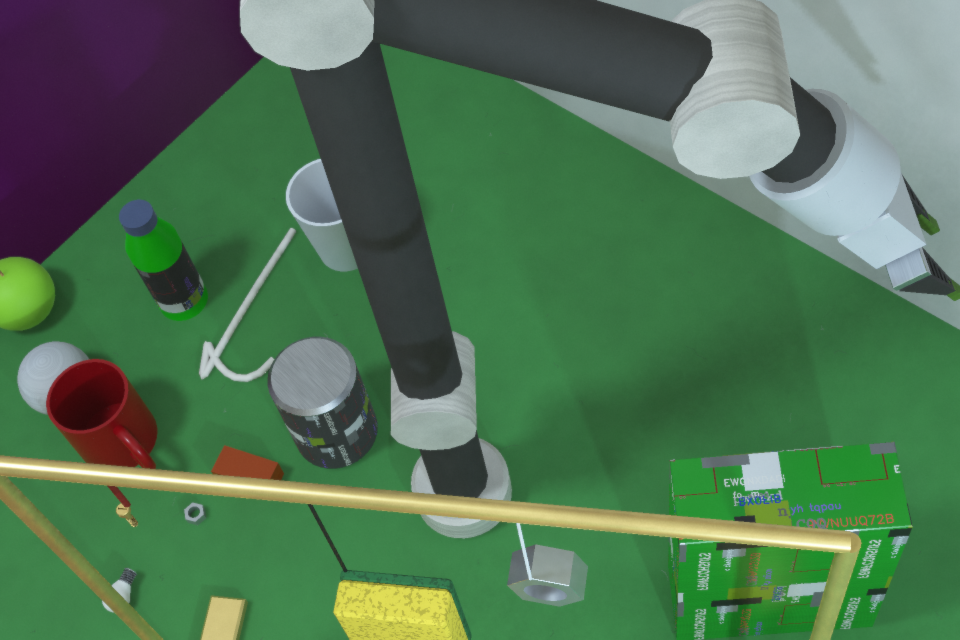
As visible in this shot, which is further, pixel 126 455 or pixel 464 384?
pixel 126 455

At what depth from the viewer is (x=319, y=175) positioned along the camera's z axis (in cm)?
129.1

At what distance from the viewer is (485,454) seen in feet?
3.850

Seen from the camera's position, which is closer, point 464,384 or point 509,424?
point 464,384

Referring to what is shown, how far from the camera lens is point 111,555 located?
1202mm

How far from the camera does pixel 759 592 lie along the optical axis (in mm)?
1021

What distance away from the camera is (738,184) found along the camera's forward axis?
50.70 inches

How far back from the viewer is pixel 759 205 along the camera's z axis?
1.290m

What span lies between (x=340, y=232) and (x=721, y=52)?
62.1 centimetres

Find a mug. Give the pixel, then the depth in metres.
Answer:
(93, 405), 1.262 metres

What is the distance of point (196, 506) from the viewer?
120.8 centimetres

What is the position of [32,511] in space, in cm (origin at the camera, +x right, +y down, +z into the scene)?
(-25.6, 10.9, 80.1)

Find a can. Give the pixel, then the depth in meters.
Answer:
[323,402], 1.130 meters

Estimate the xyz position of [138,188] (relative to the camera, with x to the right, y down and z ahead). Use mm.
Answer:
(-342, -132, 1405)

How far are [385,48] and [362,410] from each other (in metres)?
0.461

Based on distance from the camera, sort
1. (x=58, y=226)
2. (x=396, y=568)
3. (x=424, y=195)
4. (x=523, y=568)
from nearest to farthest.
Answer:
(x=523, y=568) < (x=396, y=568) < (x=424, y=195) < (x=58, y=226)

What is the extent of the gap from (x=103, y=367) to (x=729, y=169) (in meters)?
0.684

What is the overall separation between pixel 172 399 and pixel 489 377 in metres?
0.290

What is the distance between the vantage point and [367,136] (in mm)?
741
